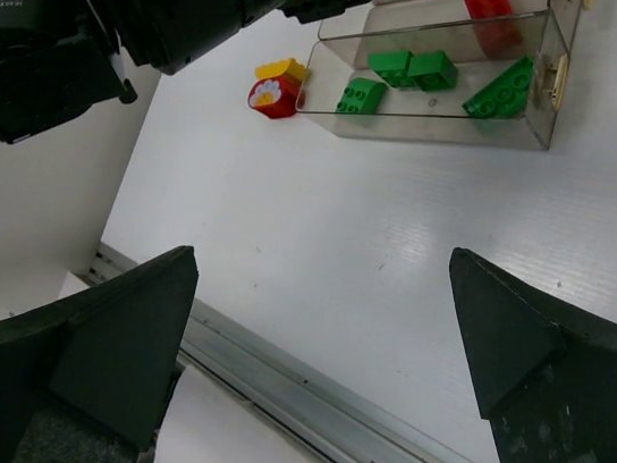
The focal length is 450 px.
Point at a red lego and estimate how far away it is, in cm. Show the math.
Location: (275, 97)
Opposite edges: (273, 78), (273, 118)
Size in pixels = 118 - 78 = 40 px
Physical size ≈ 4.6 cm
Distance from the camera = focal length * physical size / size in pixels = 450 * 4.6 / 40 = 51.8 cm
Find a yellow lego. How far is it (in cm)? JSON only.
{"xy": [287, 68], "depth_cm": 50.8}
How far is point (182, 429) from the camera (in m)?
0.49
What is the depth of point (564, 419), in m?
0.07
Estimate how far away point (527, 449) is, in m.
0.09
